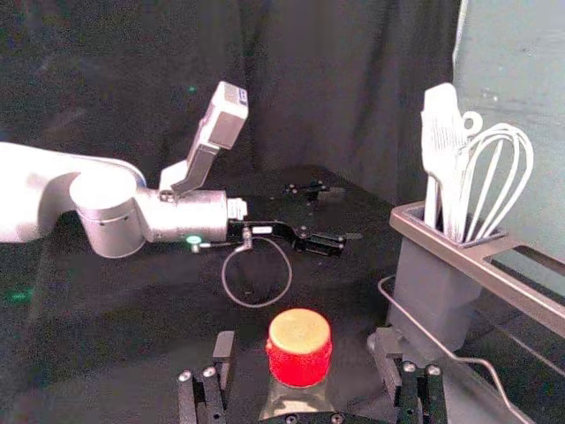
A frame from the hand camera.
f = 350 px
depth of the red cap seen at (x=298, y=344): 6 in.
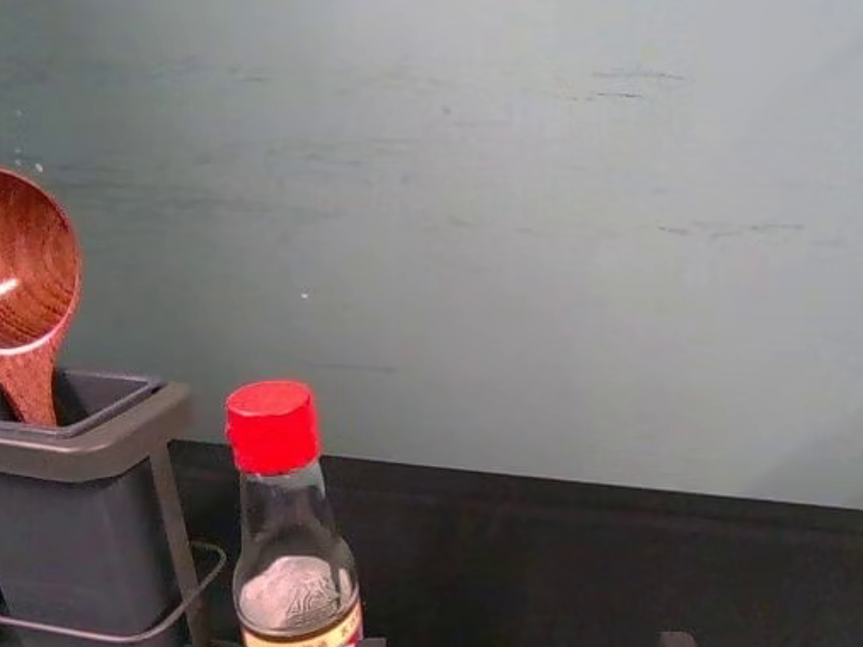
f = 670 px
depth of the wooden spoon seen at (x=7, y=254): 10 in.
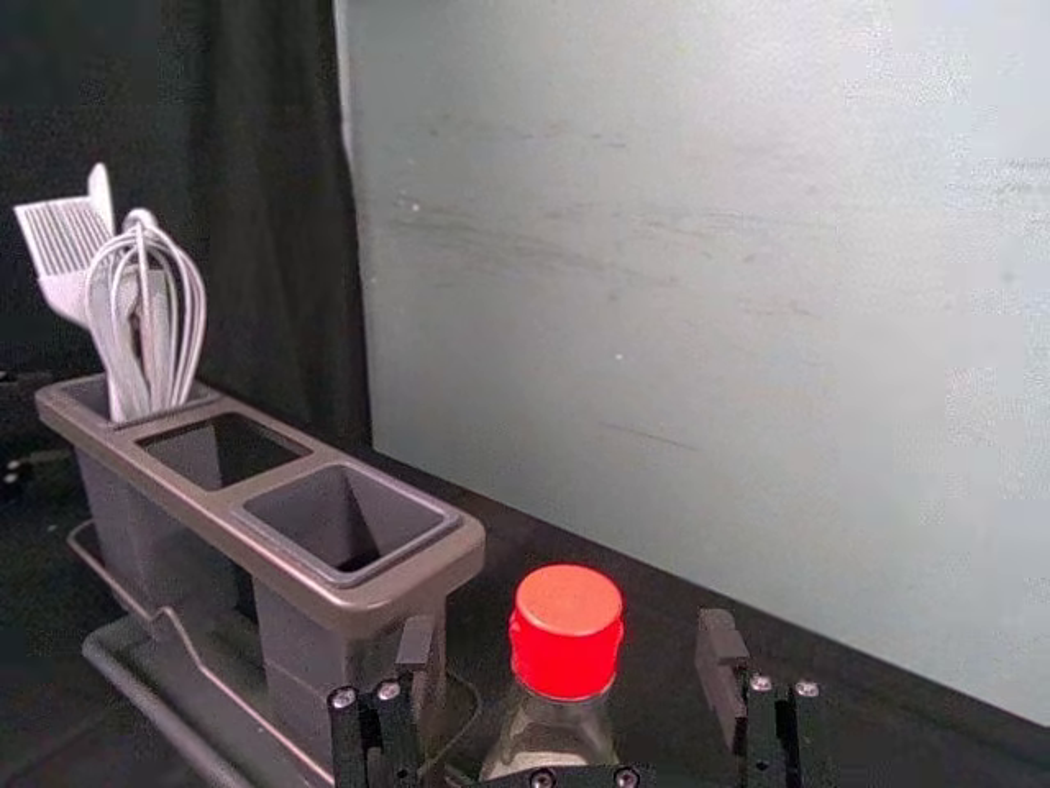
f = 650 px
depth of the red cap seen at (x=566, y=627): 7 in.
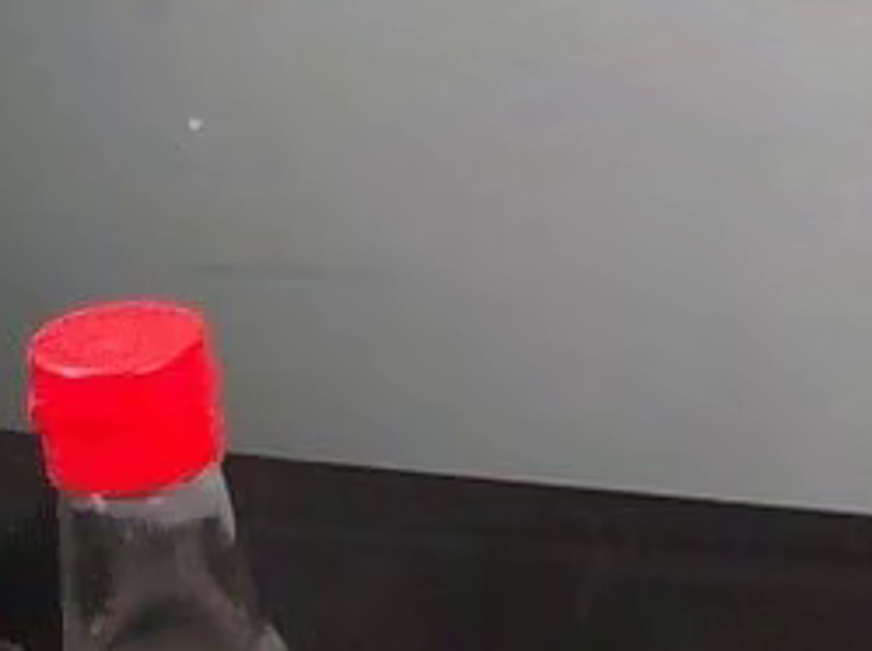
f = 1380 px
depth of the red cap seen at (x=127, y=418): 9 in.
